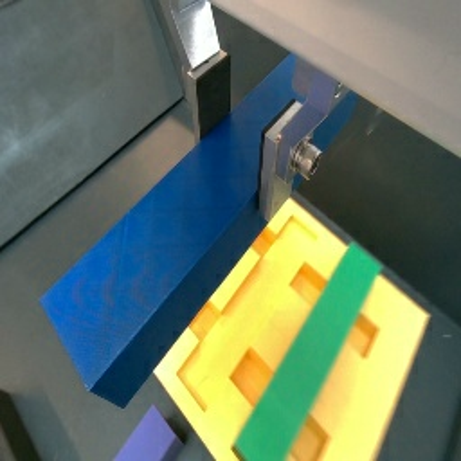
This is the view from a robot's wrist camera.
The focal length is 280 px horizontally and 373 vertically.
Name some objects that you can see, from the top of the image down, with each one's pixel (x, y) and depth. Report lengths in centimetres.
yellow board with slots: [225, 359]; 29.0 cm
green rectangular block: [272, 429]; 23.2 cm
purple block: [153, 438]; 23.9 cm

